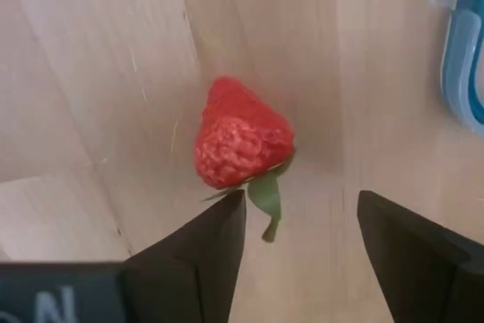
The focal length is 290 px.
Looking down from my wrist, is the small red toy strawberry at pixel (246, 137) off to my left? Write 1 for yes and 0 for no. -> 1
